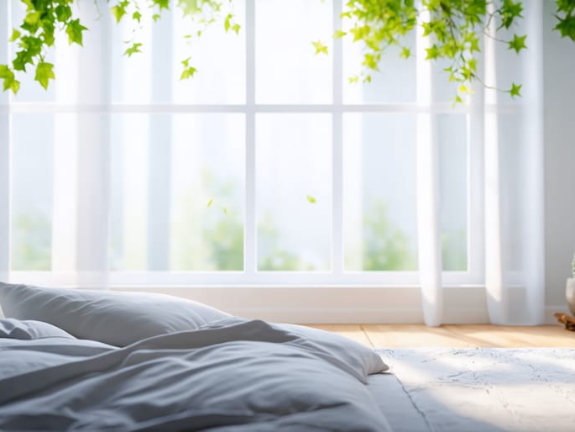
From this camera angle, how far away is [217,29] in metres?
5.23

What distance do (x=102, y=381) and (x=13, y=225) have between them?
3.98 meters

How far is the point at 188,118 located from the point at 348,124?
105 cm

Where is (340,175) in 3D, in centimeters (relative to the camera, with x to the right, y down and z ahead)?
(34, -26, 513)

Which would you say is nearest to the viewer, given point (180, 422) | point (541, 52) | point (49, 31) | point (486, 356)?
point (180, 422)

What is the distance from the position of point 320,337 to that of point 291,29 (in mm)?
3647

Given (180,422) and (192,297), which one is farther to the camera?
(192,297)

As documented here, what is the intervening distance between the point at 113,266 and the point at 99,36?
4.80ft

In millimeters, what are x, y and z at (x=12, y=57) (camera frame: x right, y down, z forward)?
(-1724, -991, 4972)

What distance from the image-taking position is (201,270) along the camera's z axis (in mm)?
5235

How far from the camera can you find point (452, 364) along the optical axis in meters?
2.41

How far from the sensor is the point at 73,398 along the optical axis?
53.7 inches

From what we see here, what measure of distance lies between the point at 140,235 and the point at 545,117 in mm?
2714

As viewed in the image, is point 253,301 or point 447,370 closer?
point 447,370

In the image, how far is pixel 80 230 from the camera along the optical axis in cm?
495

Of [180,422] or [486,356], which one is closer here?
[180,422]

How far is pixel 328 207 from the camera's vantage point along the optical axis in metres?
5.30

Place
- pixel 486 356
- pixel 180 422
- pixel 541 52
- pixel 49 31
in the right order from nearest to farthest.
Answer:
1. pixel 180 422
2. pixel 49 31
3. pixel 486 356
4. pixel 541 52

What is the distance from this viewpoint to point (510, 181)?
4.98m

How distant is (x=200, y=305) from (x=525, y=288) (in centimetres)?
318

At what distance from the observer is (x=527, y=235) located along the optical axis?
4.96 metres

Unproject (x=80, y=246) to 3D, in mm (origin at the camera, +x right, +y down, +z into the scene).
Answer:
(-1289, 191, 4943)

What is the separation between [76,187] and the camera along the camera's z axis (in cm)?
495
